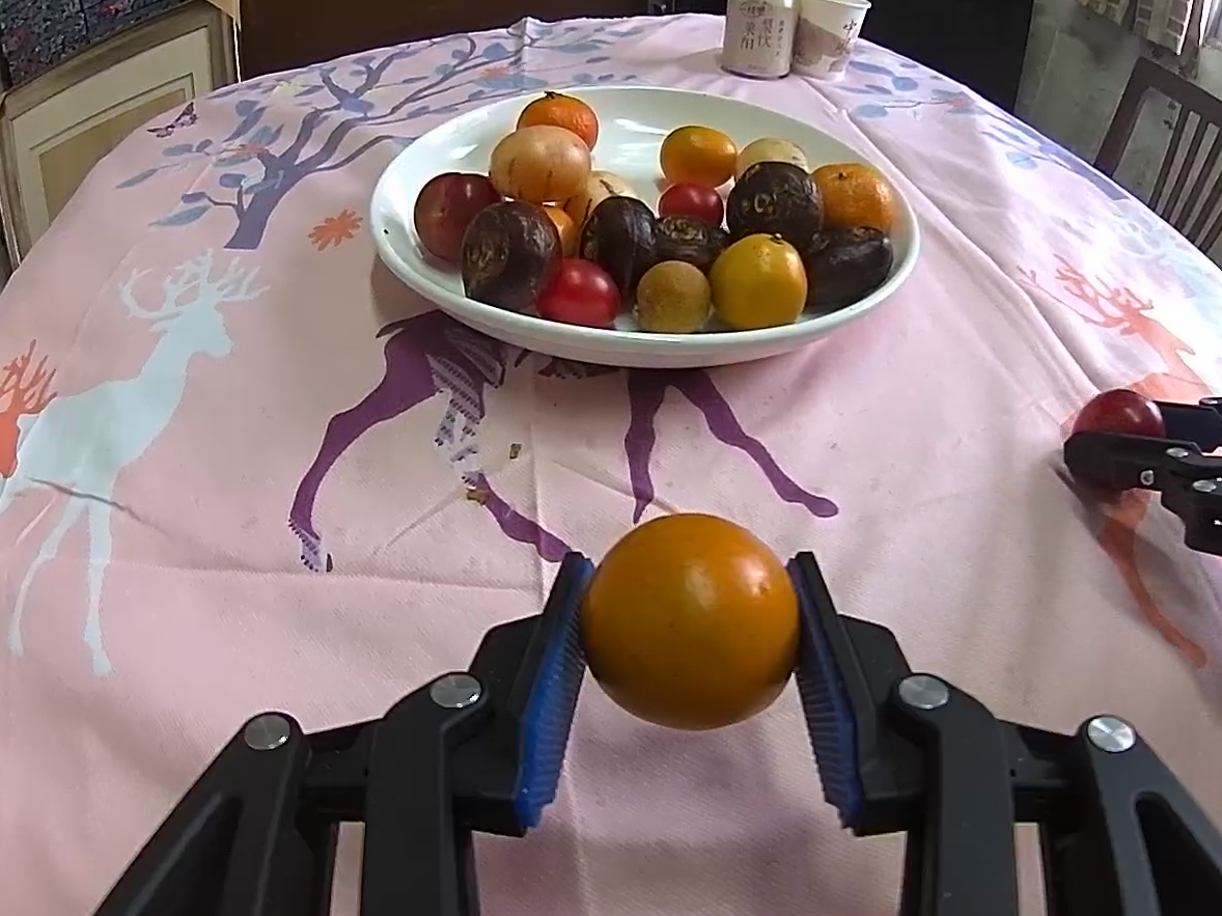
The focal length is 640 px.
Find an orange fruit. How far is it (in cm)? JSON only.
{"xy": [691, 619], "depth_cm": 9.3}
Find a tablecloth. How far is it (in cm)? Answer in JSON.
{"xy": [177, 561], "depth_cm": 15.5}
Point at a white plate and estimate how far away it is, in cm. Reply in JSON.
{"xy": [448, 298], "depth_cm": 20.2}
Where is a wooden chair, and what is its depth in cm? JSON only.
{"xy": [1204, 178], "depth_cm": 67.3}
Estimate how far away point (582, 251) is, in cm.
24.4
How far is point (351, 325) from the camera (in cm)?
24.2
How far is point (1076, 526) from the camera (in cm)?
19.7
